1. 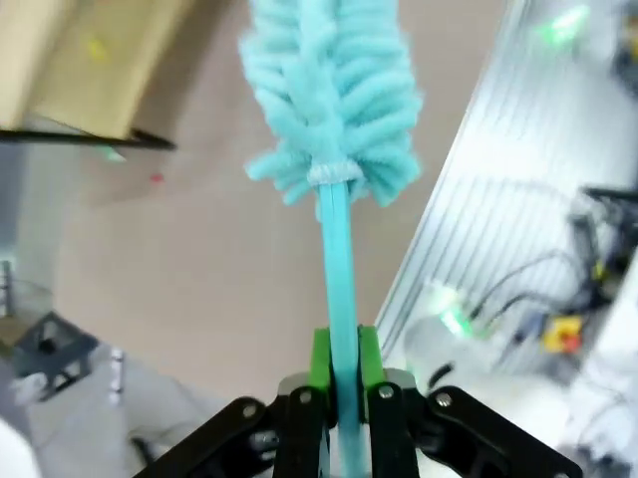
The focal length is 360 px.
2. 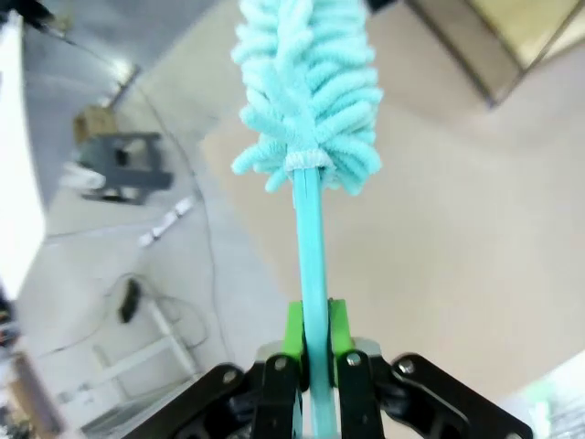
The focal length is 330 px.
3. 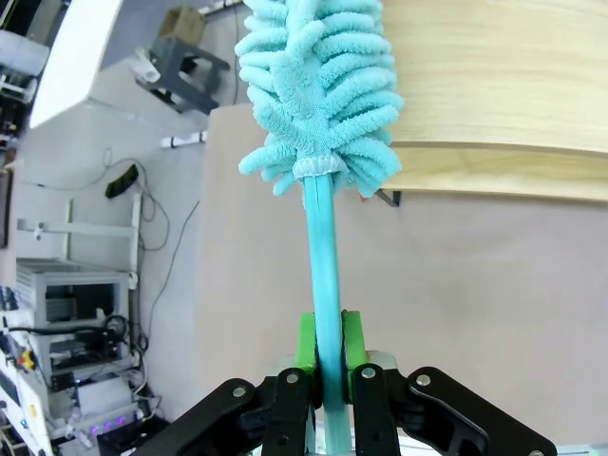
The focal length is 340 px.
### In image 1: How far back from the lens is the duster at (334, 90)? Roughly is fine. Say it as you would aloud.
eleven centimetres

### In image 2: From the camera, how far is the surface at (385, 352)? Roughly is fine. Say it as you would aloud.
forty-five centimetres

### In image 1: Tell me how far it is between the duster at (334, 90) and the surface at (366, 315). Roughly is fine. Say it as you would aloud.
forty-nine centimetres

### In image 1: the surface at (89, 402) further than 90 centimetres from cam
yep

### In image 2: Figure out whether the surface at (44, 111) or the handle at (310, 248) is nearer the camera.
the handle at (310, 248)

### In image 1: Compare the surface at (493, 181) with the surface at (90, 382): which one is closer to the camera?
the surface at (493, 181)

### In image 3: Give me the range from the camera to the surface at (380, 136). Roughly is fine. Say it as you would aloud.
twelve centimetres

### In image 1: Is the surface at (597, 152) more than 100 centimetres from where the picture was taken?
nope

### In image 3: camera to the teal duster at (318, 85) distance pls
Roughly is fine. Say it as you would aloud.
eleven centimetres

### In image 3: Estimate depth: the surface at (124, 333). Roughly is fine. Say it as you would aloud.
one hundred eighty-four centimetres

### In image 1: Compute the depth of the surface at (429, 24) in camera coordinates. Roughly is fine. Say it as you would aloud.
forty-eight centimetres

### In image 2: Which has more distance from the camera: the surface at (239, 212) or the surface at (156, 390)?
the surface at (156, 390)

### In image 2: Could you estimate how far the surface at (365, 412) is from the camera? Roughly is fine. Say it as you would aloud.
eight centimetres

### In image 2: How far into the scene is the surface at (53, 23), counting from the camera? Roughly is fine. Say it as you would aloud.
one hundred ninety-eight centimetres

